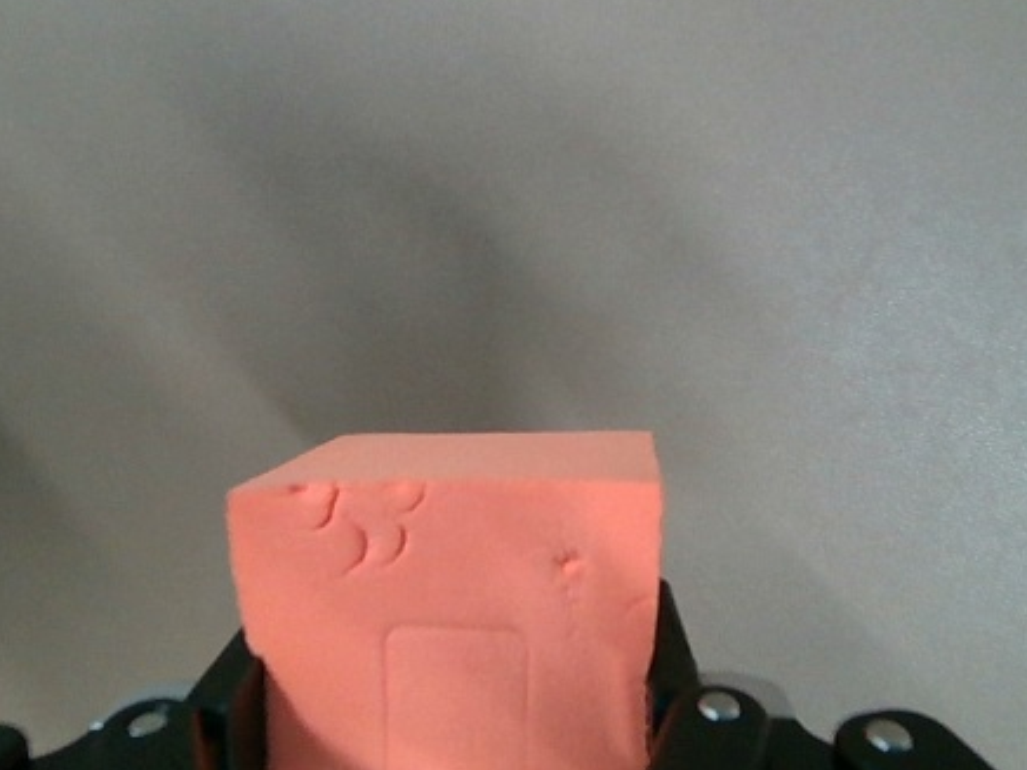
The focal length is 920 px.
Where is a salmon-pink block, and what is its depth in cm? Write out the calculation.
Pixel: (446, 589)
Opposite edges: (250, 641), (651, 641)
Apparent size = 651 - 250 = 401 px
Physical size ≈ 5.8 cm
Distance from the camera = focal length · physical size / apparent size = 920 · 5.8 / 401 = 13.3 cm
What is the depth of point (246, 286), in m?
0.295
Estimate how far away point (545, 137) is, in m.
0.273
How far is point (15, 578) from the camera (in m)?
0.318
